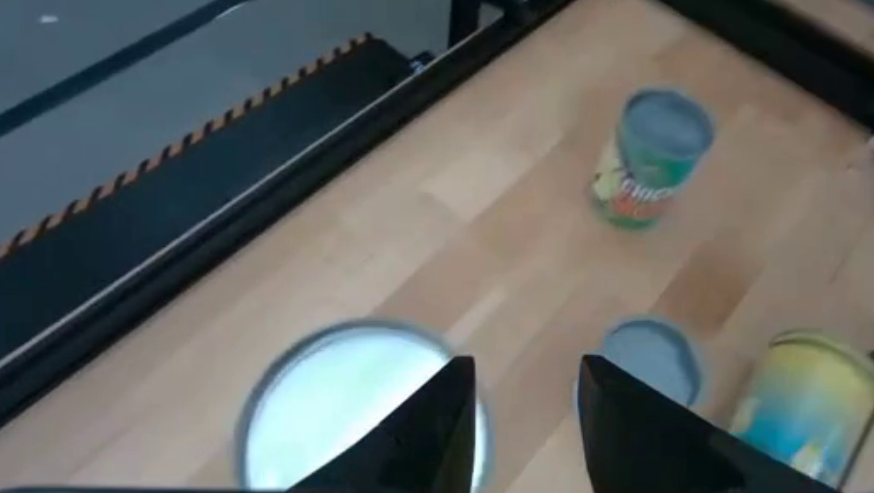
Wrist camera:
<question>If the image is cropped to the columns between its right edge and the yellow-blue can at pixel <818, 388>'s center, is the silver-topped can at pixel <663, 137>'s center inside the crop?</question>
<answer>no</answer>
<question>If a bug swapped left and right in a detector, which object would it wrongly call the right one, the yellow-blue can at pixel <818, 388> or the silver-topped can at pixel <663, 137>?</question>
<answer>the silver-topped can</answer>
